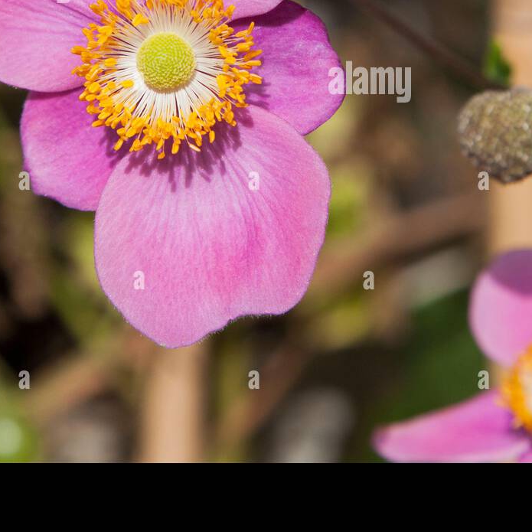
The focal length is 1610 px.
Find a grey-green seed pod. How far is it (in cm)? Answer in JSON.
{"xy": [510, 132], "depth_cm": 17.6}
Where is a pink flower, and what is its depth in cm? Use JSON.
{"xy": [160, 70], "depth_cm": 19.4}
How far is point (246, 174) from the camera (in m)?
0.19
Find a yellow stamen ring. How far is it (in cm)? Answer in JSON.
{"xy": [164, 60], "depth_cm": 19.4}
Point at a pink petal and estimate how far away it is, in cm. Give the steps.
Position in the image: (213, 230)
Edge pixels: (108, 296), (321, 161)
Apparent span = sqrt((321 - 108)^2 + (296 - 161)^2) = 252 px
True span: about 2.9 cm
Distance from the camera = focal length * true span / apparent span = 1610 * 2.9 / 252 = 18.5 cm
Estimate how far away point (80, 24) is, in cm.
19.3
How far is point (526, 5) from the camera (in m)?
0.22
